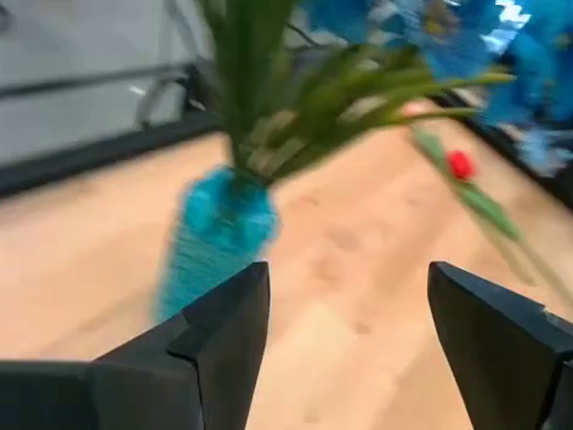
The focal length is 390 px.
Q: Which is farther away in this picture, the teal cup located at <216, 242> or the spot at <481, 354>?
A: the teal cup located at <216, 242>
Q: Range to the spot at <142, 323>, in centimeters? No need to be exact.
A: 28 cm
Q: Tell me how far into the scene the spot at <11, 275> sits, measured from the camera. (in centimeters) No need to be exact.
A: 27 cm
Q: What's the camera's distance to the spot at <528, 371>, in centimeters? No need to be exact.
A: 6 cm
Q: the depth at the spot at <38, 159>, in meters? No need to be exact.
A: 0.32 m
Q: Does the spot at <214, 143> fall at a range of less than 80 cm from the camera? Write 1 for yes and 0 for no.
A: 1
